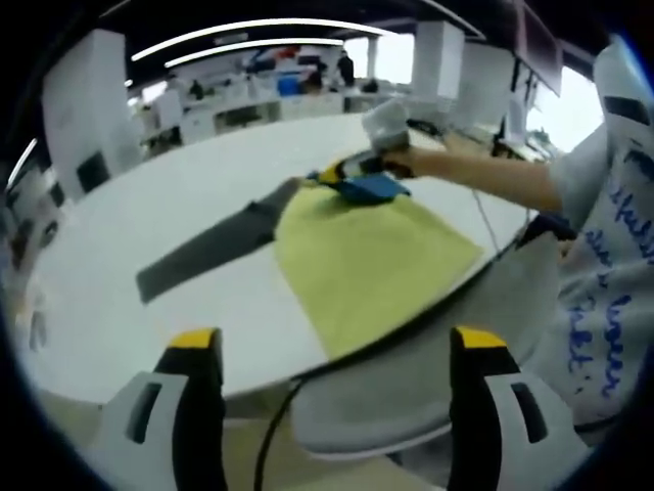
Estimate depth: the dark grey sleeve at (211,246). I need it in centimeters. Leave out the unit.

38.0

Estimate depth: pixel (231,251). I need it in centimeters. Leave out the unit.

37.3

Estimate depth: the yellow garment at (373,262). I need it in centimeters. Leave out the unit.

36.5

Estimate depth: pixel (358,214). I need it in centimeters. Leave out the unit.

46.1

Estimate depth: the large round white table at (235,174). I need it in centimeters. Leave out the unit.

60.1

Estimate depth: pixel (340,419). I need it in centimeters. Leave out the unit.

19.3

